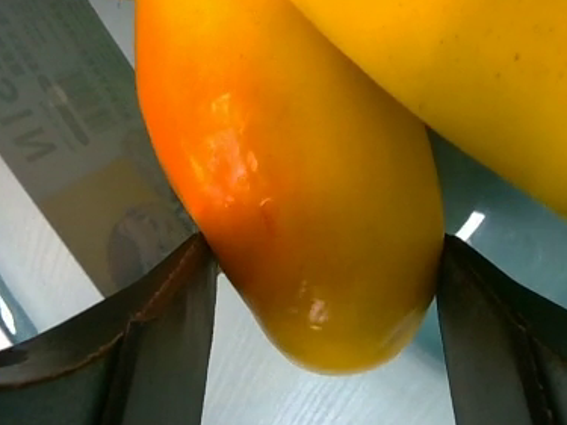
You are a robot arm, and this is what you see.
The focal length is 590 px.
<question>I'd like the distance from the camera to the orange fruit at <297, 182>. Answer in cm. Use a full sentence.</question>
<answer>The z-distance from the camera to the orange fruit at <297, 182> is 11.7 centimeters.</answer>
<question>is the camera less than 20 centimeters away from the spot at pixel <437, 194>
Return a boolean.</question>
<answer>True</answer>
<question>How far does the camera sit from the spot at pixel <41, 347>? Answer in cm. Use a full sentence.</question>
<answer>Looking through the camera, the spot at pixel <41, 347> is about 8.4 centimeters away.</answer>
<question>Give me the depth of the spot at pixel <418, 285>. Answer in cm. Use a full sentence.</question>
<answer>Relative to the camera, the spot at pixel <418, 285> sits at a depth of 13.0 centimeters.</answer>
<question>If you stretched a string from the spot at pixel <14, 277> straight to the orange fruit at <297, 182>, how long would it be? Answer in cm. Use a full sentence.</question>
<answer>A straight line from the spot at pixel <14, 277> to the orange fruit at <297, 182> would be 6.7 centimeters long.</answer>
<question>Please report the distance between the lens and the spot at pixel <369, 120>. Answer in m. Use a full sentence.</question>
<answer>The spot at pixel <369, 120> is at a depth of 0.116 meters.</answer>
